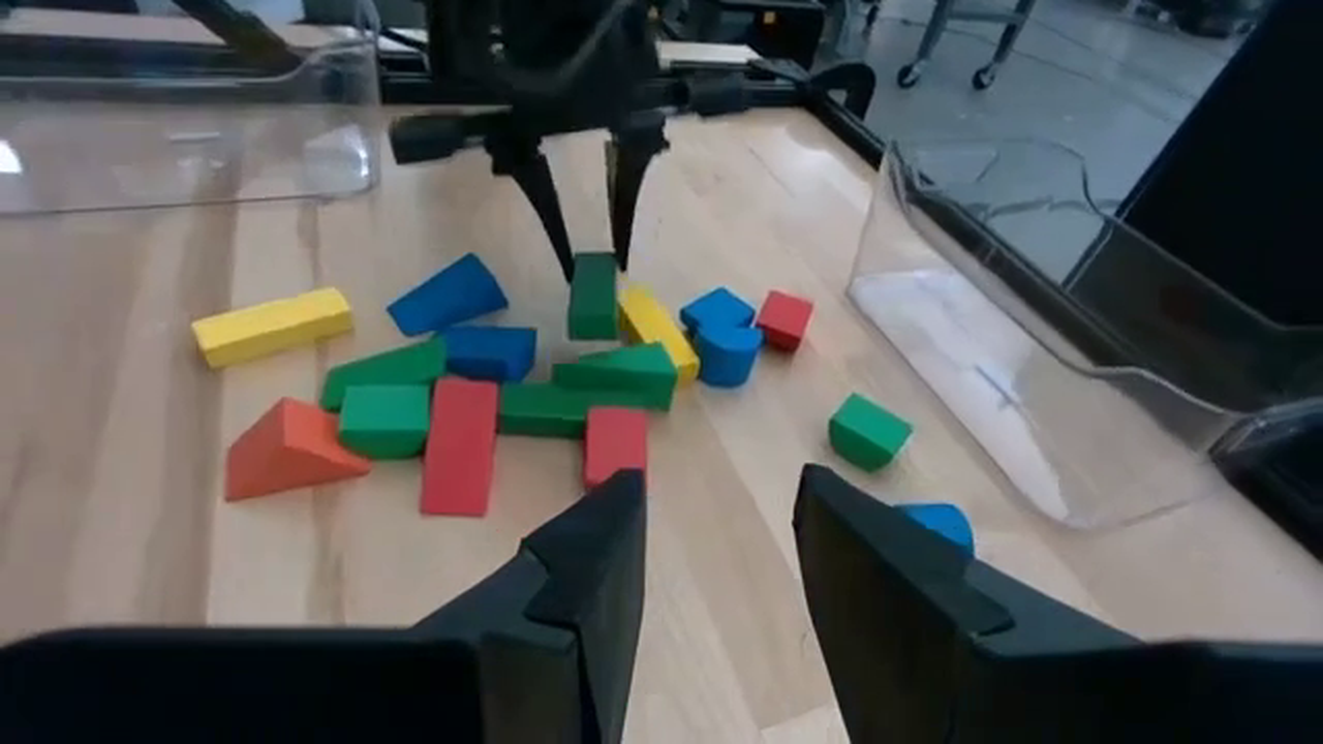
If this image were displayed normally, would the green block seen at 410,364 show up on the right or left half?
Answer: left
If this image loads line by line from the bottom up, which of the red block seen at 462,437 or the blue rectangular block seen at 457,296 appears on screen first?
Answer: the red block
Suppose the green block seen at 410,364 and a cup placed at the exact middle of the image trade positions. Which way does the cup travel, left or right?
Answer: left
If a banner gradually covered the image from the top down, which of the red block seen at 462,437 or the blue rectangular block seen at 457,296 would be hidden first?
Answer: the blue rectangular block
